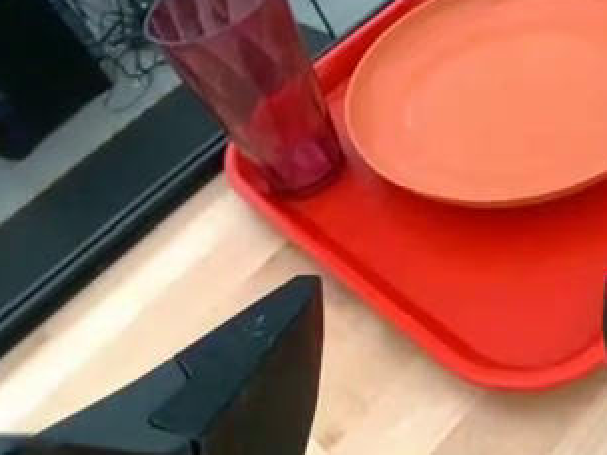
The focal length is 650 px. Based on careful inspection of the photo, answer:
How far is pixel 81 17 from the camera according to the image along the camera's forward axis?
2790 millimetres

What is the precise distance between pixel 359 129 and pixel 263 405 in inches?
16.48

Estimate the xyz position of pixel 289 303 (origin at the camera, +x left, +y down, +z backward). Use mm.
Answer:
(2, 11, -96)

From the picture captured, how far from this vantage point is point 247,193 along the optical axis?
19.67 inches

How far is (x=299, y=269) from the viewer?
46.0 cm

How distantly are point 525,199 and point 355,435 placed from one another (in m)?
0.171

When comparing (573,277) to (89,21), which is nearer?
(573,277)

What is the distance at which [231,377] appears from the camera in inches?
2.87

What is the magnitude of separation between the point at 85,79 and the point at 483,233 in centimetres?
252.3

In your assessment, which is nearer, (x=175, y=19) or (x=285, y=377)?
(x=285, y=377)

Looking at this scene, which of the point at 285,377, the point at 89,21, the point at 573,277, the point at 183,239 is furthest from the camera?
the point at 89,21

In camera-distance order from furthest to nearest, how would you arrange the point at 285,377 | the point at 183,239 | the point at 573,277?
the point at 183,239, the point at 573,277, the point at 285,377

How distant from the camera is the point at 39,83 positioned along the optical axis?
8.516ft

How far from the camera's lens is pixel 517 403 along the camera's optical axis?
0.336 m

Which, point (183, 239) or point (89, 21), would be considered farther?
point (89, 21)

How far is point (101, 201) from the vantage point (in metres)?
2.203

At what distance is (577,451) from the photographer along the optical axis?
308 mm

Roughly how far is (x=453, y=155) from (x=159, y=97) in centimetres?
219.7

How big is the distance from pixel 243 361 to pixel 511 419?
11.56 inches

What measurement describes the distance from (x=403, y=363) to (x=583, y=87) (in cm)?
24.1

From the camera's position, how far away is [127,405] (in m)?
0.068

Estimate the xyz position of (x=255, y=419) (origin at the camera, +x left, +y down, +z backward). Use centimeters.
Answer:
(0.5, 2.2, -7.7)

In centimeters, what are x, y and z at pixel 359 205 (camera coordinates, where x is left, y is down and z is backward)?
(-4.2, -1.6, -47.3)
